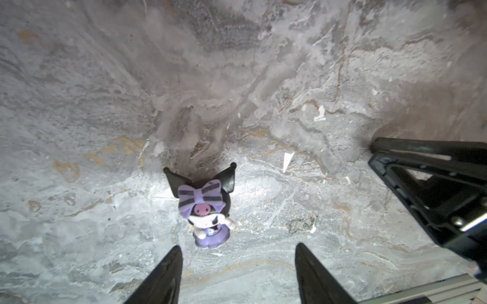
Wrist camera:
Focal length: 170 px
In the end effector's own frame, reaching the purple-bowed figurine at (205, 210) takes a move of 2.2 cm left, 0.6 cm up and 2.4 cm forward.
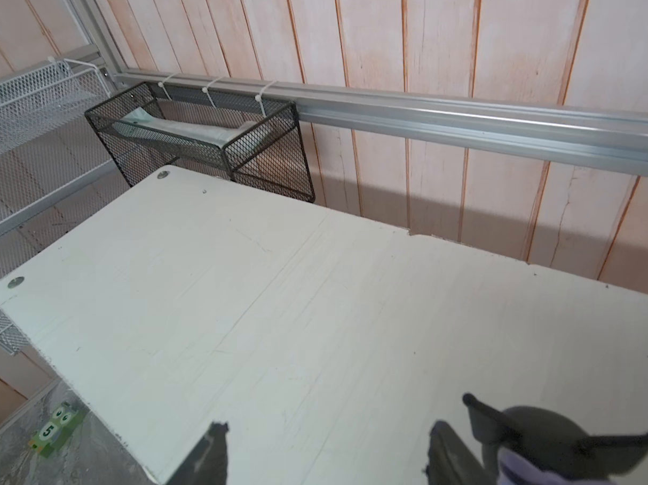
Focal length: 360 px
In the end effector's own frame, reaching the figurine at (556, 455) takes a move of 6.7 cm right, 1.5 cm down and 0.7 cm forward.
